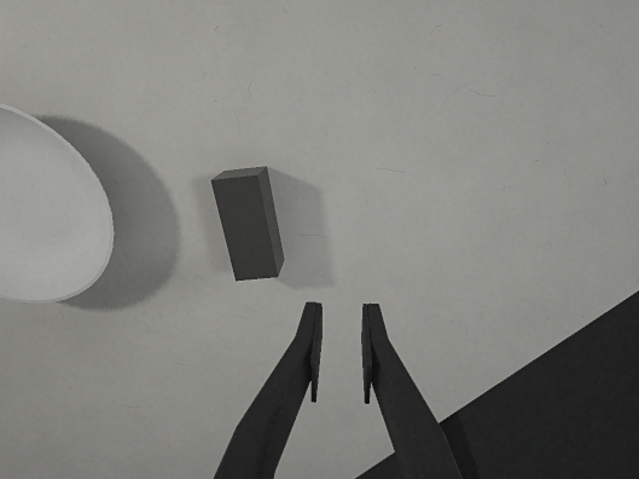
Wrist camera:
**What forward distance along the gripper's pointing direction separates the fingertips from the bowl at (25,207)? Report lengths in inches. Roughly is fine. Digits only.**
5

**how far should the hand go to the side and up or down to be in front of the block at (249,223)
Report lengths in inches. Roughly is fine.**
3 to the left, then 0 up

**Find: distance between gripper tips and point (193,348). Report lengths in inches. Roughly is fine. Digits only.**
10

